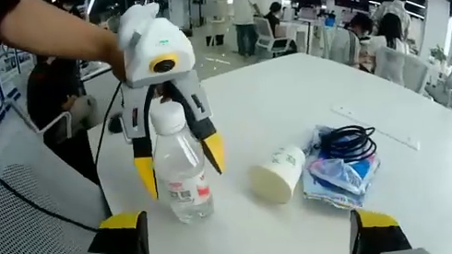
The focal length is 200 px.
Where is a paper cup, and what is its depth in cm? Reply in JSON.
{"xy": [275, 178], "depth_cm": 25.5}
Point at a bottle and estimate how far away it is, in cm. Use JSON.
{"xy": [178, 156], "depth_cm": 17.5}
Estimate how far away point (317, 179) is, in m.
0.297
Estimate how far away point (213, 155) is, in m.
0.224
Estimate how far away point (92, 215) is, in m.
0.214
